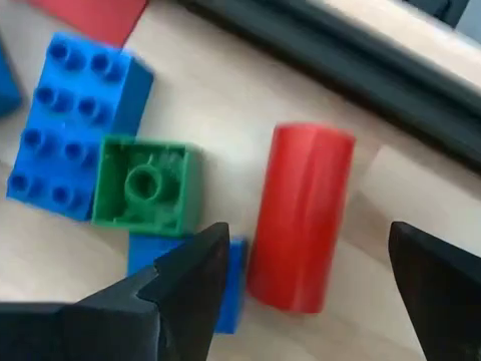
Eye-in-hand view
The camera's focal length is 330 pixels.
Question: With the photo rotated by one half turn, is the blue block at pixel column 79, row 126 to the left or right of the red block at pixel column 300, row 215?
1) left
2) right
Answer: 2

Question: Is a small rightward camera yaw a good way to centre the blue block at pixel column 79, row 126?
1) no
2) yes
Answer: 1

Question: Which side of the photo is the green block at pixel column 143, row 185 on, left or right?
1) right
2) left
Answer: 2

Question: If the arm was aimed at the red block at pixel column 300, row 215 but stopped at the green block at pixel column 143, row 185, on which side of its target did it miss, right or left?
1) right
2) left
Answer: 2

